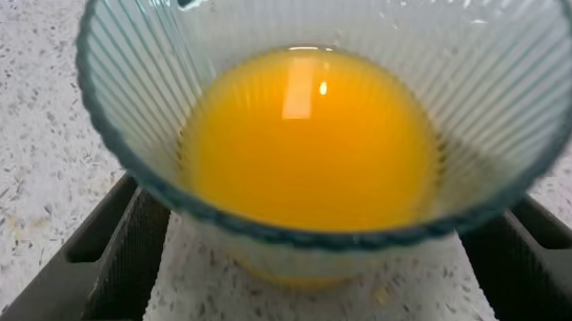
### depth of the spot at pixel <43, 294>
The depth is 6.6 cm.

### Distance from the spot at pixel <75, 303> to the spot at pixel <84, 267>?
About 0.9 cm, straight-line.

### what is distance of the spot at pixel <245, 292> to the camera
Looks like 13.8 cm.

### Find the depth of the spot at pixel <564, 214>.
About 15.2 cm from the camera.

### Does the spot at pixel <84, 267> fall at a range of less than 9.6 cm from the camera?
Yep.

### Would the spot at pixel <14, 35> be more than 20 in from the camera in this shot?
Nope.

